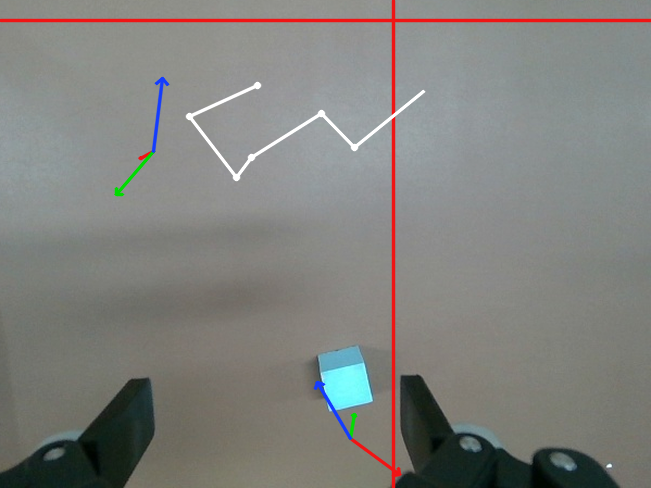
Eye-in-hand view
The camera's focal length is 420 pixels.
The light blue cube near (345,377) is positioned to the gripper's right.
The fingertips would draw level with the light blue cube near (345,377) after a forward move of 39 centimetres.
